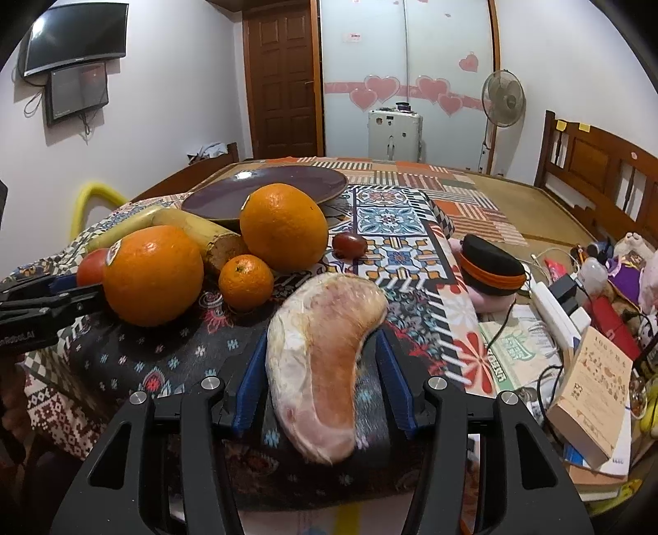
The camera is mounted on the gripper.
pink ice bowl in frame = N.
